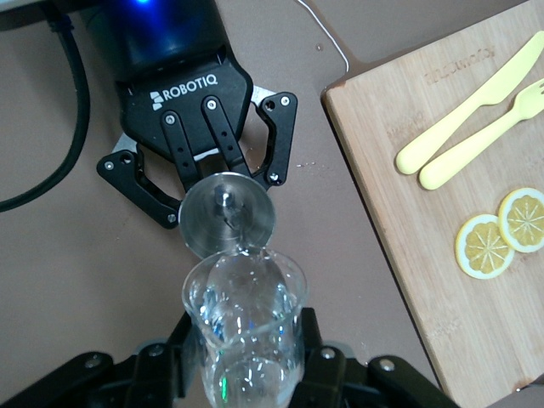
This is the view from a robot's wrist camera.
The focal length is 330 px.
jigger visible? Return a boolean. true
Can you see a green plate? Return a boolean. false
